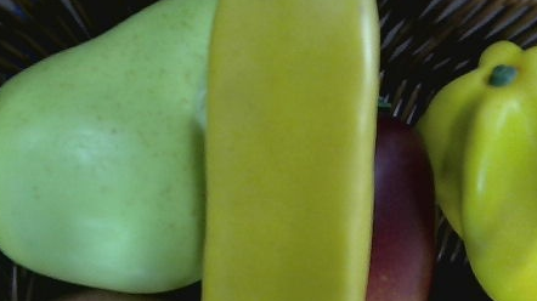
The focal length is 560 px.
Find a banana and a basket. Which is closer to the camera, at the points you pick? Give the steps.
Banana: pixel (295, 43), depth ~ 9.7 cm
Basket: pixel (446, 3), depth ~ 16.2 cm
Compare the depths: 9.7 < 16.2
Closer to the camera: banana
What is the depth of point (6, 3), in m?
0.156
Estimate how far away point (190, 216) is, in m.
0.135
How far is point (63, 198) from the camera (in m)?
0.130
